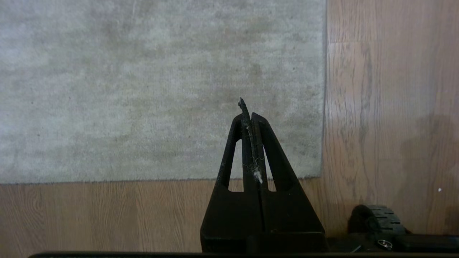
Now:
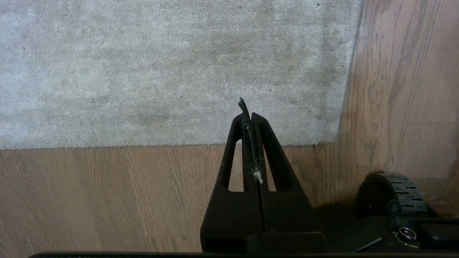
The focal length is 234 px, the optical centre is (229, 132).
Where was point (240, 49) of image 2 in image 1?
[237, 99]
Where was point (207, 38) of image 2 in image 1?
[212, 91]
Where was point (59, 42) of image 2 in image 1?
[98, 93]
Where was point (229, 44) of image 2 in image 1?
[228, 96]
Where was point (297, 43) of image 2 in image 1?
[281, 95]
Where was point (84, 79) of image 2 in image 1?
[112, 121]
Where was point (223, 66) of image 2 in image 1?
[224, 112]
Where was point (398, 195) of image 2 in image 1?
[378, 219]
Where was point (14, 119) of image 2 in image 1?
[45, 156]
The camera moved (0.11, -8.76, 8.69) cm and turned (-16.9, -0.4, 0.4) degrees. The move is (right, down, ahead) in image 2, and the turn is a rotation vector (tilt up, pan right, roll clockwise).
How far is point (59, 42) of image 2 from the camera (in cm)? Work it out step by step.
In image 1: (98, 93)
Lens distortion: small
With the camera's turn undone = (98, 93) rotated by (16.9, 0.4, -0.4) degrees = (87, 17)
Shift in x = 87 - 59 = 28 px
Pixels from centre = 87 - 229 = -142 px
Depth = (focal length * move right - pixels from centre * move ahead) / shift = (234 * 0.11 - (-142) * 8.69) / 28 = (25.74 - (-1233.98)) / 28 = 1259.72 / 28 = 45.0 cm
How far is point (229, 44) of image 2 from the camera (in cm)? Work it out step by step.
In image 1: (228, 96)
Lens distortion: small
With the camera's turn undone = (228, 96) rotated by (16.9, 0.4, -0.4) degrees = (229, 20)
Shift in y = 20 - 44 = -24 px
Pixels from centre = 20 - 132 = -112 px
Depth = (focal length * move down - pixels from centre * move ahead) / shift = (234 * (-8.76) - (-112) * 8.69) / (-24) = (-2049.84 - (-973.28)) / (-24) = -1076.56 / (-24) = 44.9 cm
